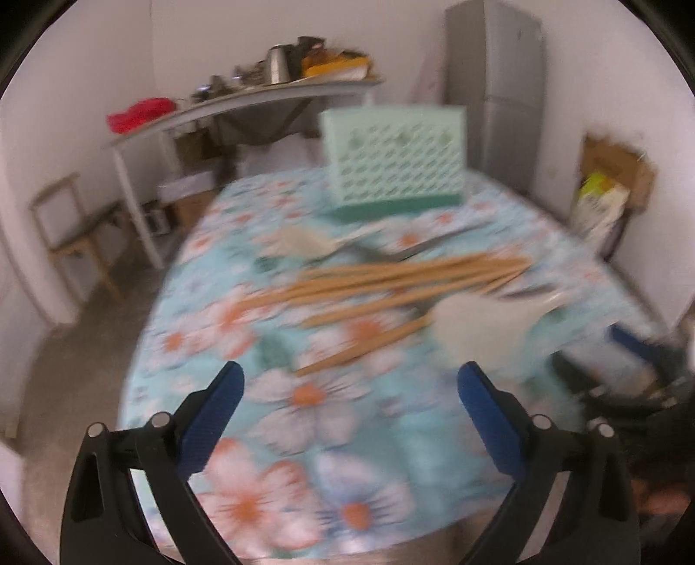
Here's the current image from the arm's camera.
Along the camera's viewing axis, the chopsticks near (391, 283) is 21.9 cm out.
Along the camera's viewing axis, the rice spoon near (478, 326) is 18.0 cm out.
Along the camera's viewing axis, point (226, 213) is 35.8 cm out.
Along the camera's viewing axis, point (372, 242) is 27.5 cm out.
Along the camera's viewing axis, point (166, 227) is 140.0 cm out.
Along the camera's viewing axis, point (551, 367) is 12.8 cm out.
